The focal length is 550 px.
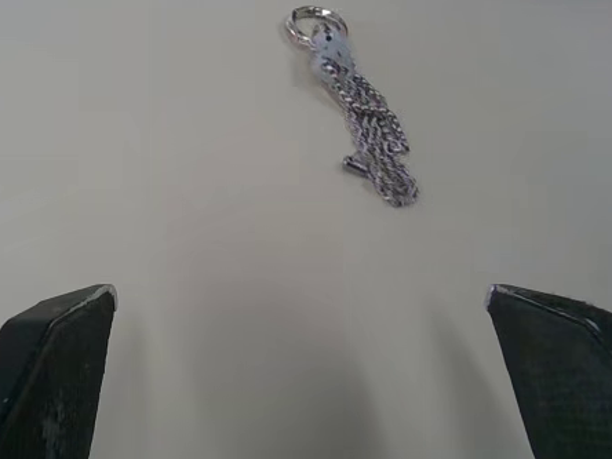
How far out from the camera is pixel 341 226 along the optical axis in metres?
0.156

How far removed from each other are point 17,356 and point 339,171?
0.385 ft

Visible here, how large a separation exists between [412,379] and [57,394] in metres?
0.089

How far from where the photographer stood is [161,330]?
128 millimetres

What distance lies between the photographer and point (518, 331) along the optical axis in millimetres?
92

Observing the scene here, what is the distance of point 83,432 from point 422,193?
12.1 cm

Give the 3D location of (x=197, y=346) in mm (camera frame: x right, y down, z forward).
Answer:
(-26, 28, 128)

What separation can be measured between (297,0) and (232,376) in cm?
14.0

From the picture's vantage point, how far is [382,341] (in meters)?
0.138

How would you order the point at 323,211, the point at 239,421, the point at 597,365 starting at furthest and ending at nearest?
1. the point at 323,211
2. the point at 239,421
3. the point at 597,365

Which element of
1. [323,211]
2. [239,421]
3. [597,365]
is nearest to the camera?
[597,365]

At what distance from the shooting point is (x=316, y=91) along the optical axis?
0.181m

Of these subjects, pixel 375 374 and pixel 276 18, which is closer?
pixel 375 374

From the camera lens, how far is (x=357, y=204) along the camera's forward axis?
0.529ft

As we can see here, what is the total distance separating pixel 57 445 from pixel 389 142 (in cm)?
13.2

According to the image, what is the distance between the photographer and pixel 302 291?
14.2 centimetres

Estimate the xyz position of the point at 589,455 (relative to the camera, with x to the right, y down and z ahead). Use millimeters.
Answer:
(38, 30, 75)

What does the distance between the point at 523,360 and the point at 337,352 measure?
5.2 centimetres

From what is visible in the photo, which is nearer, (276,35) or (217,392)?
(217,392)

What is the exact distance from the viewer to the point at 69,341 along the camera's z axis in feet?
0.241

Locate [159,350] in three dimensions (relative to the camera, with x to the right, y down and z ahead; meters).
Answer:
(-0.035, 0.028, 0.125)

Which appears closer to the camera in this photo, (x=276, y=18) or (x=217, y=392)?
(x=217, y=392)

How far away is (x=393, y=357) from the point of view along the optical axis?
0.136 metres
